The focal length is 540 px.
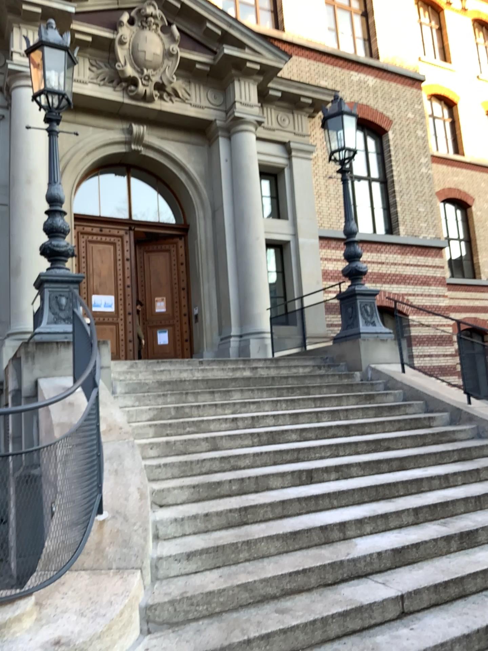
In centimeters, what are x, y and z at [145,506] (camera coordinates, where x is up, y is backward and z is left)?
(-121, -349, 63)

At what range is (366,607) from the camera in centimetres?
306

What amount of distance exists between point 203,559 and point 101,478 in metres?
0.91

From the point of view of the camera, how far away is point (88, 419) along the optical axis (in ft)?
11.0

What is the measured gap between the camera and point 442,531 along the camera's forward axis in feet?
12.6

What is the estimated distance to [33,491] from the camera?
267 cm

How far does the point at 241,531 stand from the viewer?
3.53 m

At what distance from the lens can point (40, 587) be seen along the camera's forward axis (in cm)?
275

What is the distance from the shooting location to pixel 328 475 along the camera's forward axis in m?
4.54

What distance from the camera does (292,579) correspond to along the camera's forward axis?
10.5 ft

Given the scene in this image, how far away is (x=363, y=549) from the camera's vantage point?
3.54 meters

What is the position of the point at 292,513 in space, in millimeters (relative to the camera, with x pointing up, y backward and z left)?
(-1422, -3945, -360)

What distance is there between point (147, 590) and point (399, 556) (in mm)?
1688

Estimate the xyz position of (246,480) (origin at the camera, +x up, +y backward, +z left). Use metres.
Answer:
(-1.29, -4.30, -0.03)
